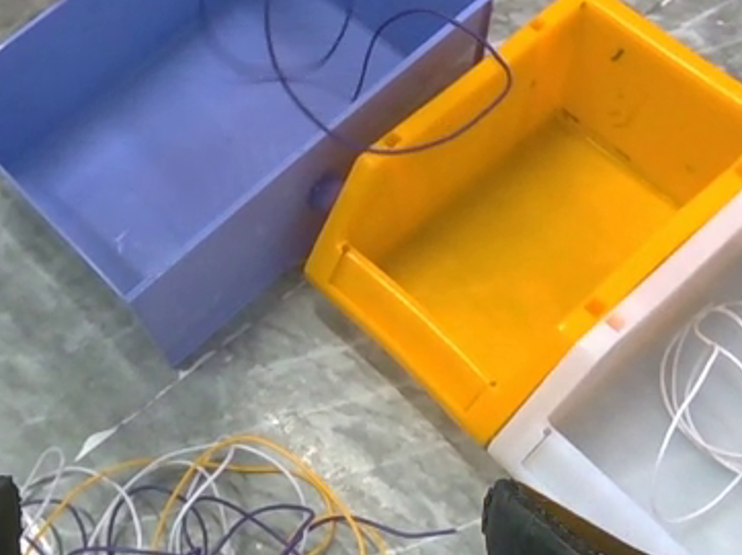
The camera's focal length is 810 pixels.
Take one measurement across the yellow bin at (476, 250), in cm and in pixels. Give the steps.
Real span ≈ 18.2 cm
Edges: (384, 344), (681, 44)
Apparent span = √((681 − 384)² + (344 − 44)²) = 422 px
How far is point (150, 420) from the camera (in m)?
0.402
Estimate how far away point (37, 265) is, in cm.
44.3
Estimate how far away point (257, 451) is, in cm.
38.7
